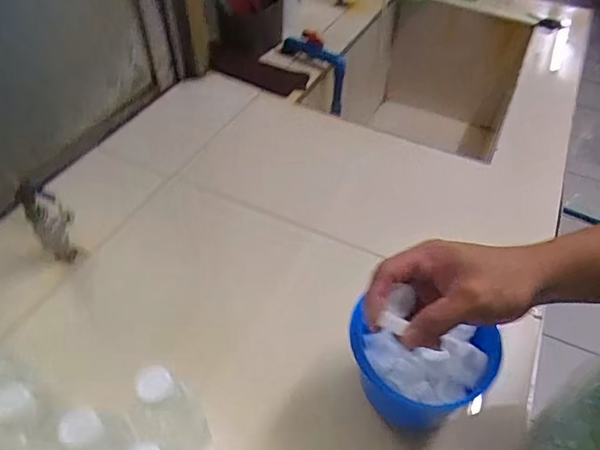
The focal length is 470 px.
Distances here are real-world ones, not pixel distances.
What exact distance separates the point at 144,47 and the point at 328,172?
41.5cm

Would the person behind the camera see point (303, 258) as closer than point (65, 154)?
Yes

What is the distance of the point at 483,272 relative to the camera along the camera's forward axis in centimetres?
35.2

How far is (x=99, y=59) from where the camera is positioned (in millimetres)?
785

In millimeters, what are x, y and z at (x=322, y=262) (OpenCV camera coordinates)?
(35, 56, 694)

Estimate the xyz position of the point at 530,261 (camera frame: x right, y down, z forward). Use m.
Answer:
(0.180, 0.028, 0.358)

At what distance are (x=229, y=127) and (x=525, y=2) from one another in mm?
2298

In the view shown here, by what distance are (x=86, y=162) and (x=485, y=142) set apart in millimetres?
1108

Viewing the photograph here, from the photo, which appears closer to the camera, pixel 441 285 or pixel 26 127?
pixel 441 285

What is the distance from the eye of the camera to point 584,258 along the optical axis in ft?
1.182

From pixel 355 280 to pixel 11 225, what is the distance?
520 mm

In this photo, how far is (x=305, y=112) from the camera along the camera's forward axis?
912 mm

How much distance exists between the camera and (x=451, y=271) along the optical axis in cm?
35.5

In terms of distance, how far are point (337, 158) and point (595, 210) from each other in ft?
4.120

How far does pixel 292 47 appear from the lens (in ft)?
3.309

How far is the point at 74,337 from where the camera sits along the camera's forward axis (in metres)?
0.604

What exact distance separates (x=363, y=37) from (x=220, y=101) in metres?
0.476

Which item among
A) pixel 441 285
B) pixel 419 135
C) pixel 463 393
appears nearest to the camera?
pixel 441 285

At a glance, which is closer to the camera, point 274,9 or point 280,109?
point 280,109

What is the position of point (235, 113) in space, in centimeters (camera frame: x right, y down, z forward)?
(-11.7, -20.4, 86.3)

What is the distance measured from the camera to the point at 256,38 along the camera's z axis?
1045 mm

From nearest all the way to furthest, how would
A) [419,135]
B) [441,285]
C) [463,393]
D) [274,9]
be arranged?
[441,285], [463,393], [274,9], [419,135]

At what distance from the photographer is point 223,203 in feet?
2.348
